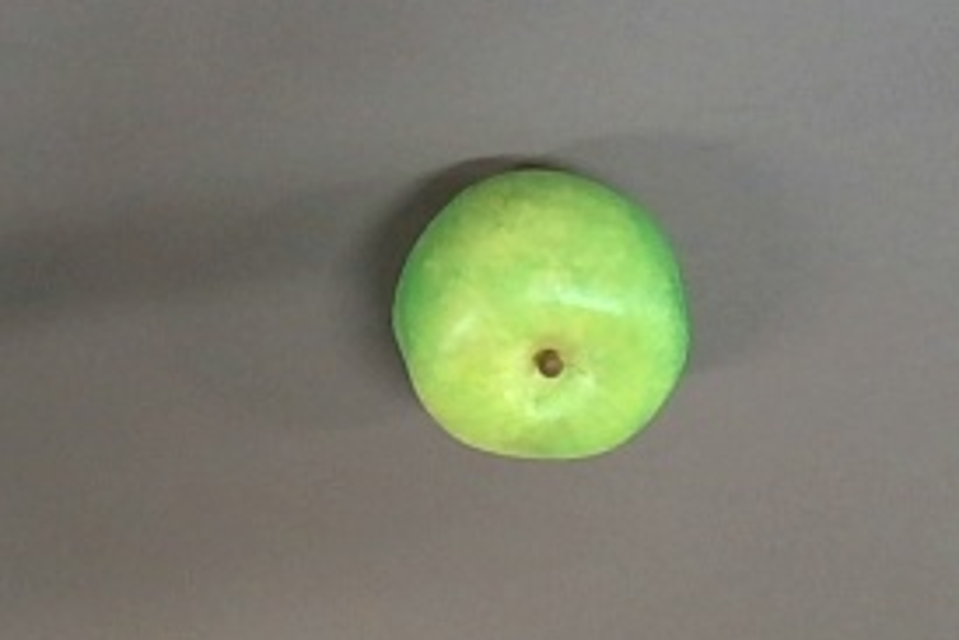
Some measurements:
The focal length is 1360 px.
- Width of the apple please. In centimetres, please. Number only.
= 7.9
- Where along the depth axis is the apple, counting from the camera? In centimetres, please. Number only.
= 36.1
